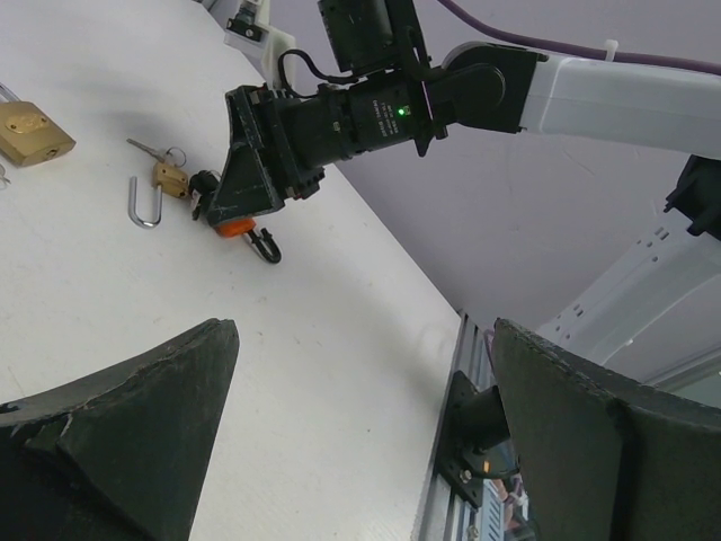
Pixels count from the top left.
The lateral offset of the brass padlock located at column 30, row 140 from the gripper fingertips is 9.0 inches to the left.
Only counting the approach direction, the brass padlock located at column 30, row 140 is forward of the fingertip plane by 6.9 inches.
